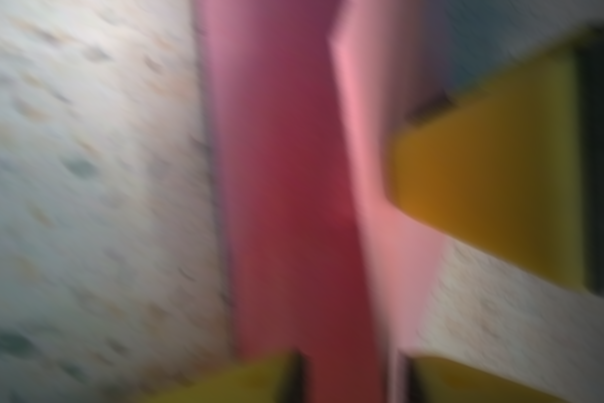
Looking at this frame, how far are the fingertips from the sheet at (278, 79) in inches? 2.4
